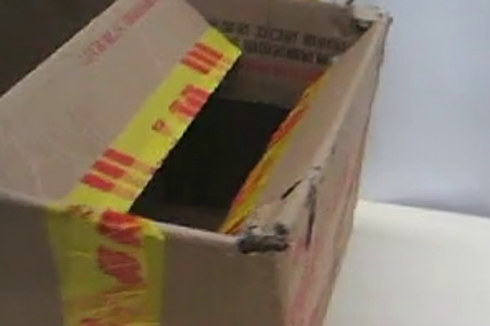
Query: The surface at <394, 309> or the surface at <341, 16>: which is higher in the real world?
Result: the surface at <341, 16>
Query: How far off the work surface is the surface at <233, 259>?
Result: 19.0cm
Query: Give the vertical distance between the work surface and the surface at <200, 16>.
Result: 18.5cm
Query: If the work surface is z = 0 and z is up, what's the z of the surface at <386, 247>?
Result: 0.0cm
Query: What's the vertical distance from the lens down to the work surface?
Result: 40.9cm
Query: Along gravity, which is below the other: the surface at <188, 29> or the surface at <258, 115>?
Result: the surface at <258, 115>
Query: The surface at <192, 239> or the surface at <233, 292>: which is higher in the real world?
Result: the surface at <192, 239>
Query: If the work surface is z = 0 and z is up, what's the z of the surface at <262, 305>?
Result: 16.5cm
